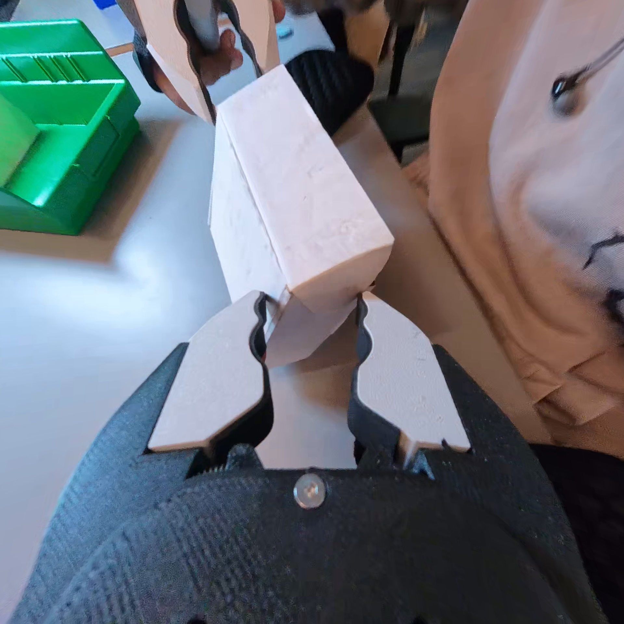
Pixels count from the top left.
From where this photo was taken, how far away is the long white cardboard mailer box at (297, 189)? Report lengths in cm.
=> ~12.9 centimetres
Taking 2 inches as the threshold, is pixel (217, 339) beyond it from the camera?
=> yes
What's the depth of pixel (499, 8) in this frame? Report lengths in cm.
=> ~19.9 centimetres
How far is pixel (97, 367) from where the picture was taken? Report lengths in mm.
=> ~238 millimetres
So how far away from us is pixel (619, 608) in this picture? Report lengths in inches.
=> ~5.5 inches
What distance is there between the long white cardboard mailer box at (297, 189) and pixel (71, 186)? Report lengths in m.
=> ~0.291 metres
